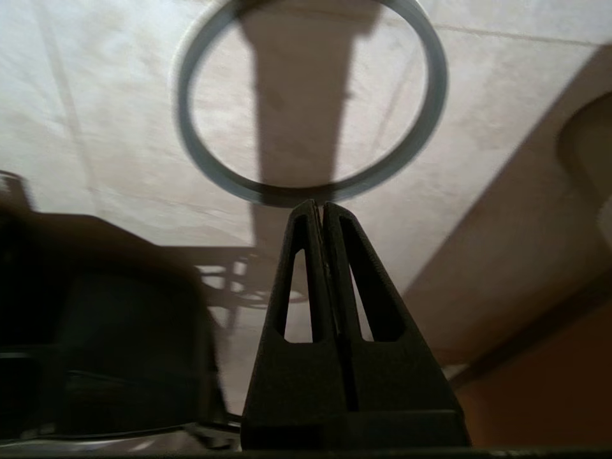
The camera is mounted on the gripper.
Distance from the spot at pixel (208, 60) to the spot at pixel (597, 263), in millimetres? 747 mm
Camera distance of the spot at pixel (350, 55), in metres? 0.364 m
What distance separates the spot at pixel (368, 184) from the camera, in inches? 19.3 in
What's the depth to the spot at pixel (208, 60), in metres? 0.350 m
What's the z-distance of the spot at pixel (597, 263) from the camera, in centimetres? 74.2 cm
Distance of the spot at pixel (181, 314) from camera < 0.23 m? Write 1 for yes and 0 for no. 0
